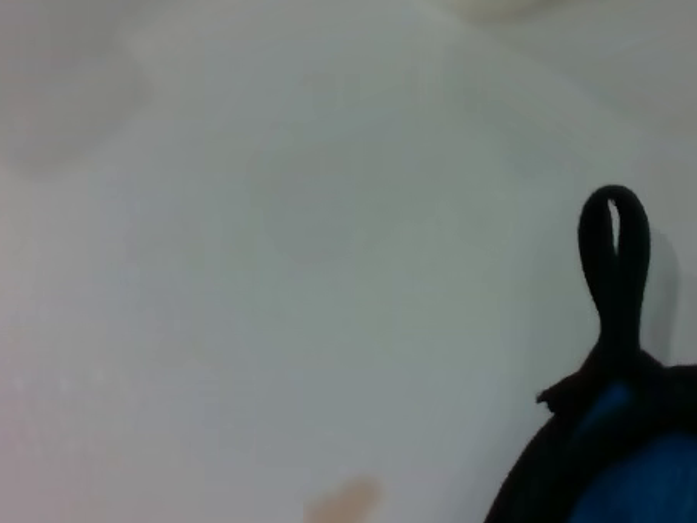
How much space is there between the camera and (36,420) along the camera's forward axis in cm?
24.9

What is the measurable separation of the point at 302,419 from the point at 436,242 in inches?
2.27

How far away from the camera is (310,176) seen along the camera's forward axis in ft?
0.861

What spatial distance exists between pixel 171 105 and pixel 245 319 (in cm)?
7.5

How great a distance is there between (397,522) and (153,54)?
0.527 feet

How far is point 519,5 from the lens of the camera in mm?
272

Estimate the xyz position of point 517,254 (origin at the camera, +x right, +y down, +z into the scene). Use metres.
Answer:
(0.044, -0.002, 0.240)

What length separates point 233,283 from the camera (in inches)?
9.98

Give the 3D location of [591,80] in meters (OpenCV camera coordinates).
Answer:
(0.068, -0.051, 0.257)

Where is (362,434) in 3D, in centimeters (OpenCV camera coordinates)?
(0.3, 4.2, 22.9)

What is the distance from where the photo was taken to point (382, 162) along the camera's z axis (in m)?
0.260

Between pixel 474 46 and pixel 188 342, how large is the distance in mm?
117

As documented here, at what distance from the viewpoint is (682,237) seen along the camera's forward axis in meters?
0.233

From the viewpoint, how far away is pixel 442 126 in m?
0.260

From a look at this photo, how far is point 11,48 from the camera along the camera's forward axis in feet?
0.995

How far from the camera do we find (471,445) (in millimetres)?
223

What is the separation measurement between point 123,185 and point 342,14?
8.3cm

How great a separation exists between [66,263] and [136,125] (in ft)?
0.152
